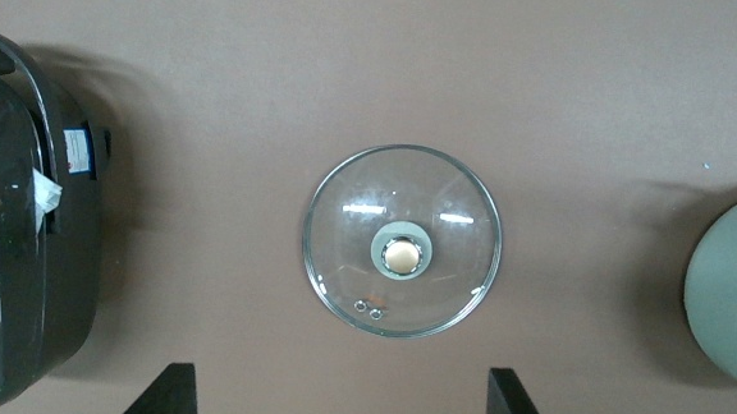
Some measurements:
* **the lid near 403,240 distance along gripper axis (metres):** 0.379
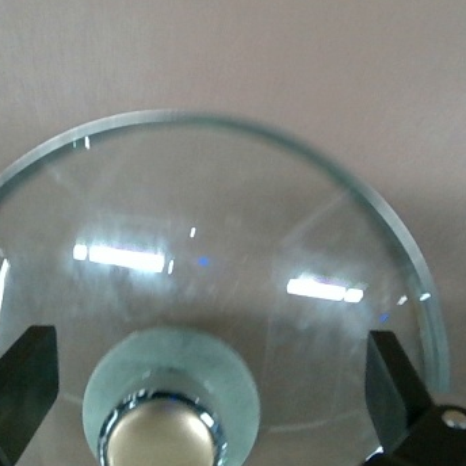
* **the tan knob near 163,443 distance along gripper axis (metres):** 0.008
